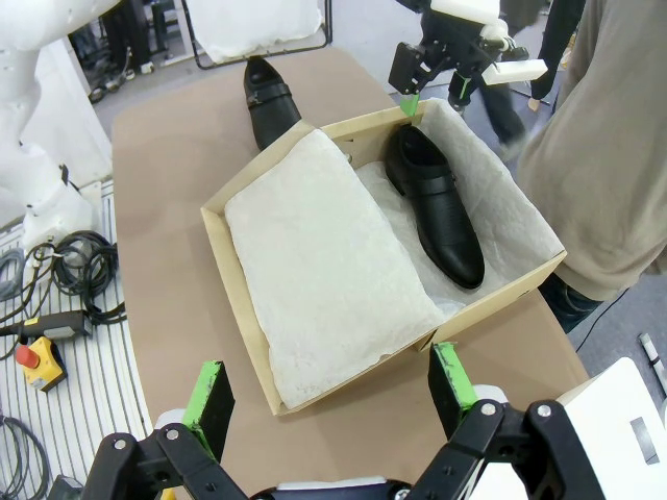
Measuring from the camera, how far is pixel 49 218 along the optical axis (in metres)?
0.629

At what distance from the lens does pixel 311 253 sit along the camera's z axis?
0.483m

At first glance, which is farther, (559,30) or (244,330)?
(559,30)

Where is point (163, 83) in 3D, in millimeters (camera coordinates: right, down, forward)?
(-1221, -1240, 2310)

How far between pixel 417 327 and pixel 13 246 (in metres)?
0.989

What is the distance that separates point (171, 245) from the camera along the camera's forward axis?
57.3 centimetres

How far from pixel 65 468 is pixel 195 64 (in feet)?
8.904

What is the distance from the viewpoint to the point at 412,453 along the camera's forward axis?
41.7 centimetres

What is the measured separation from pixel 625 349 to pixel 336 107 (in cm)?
158.0

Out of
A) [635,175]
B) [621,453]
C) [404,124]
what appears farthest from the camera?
[404,124]

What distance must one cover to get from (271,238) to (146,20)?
2.742 m

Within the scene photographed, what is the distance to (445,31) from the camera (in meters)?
0.331

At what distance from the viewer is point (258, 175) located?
56.0 centimetres

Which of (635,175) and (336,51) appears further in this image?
(336,51)

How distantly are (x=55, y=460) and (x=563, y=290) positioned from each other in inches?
40.25

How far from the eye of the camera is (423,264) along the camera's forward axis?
0.552 m

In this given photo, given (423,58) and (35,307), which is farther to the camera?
(35,307)

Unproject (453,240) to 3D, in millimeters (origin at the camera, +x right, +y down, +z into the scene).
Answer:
(170, -25, 518)

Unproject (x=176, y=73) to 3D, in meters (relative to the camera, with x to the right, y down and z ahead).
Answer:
(-1.152, -1.346, 2.371)

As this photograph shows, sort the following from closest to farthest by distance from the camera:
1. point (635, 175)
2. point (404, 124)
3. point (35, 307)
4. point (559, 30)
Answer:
point (635, 175), point (404, 124), point (35, 307), point (559, 30)

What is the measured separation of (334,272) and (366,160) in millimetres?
255

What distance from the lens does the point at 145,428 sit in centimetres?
54.2

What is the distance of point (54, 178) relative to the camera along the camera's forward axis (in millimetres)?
603
